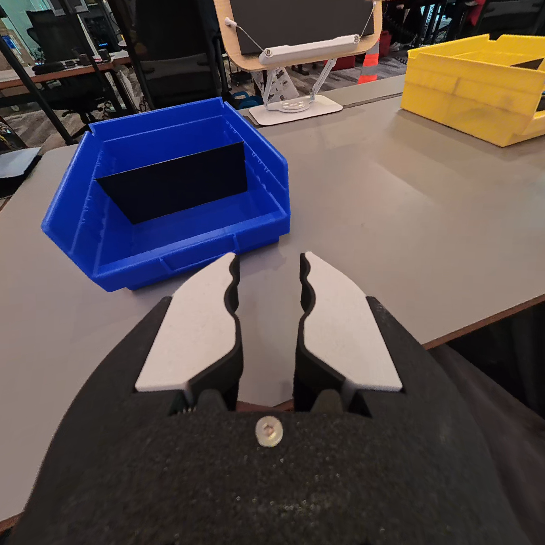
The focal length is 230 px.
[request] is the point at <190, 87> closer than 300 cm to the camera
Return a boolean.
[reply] True
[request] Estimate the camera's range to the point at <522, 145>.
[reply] The estimated depth of the point at <522, 145> from the camera is 39.3 cm.
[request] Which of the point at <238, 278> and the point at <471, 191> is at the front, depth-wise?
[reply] The nearer to the camera, of the point at <238, 278> and the point at <471, 191>, is the point at <238, 278>.
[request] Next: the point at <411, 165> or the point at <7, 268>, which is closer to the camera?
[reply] Depth-wise, of the point at <411, 165> and the point at <7, 268>, the nearer is the point at <7, 268>.
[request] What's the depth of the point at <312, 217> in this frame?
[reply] From the lens, the point at <312, 217> is about 32.3 cm away.
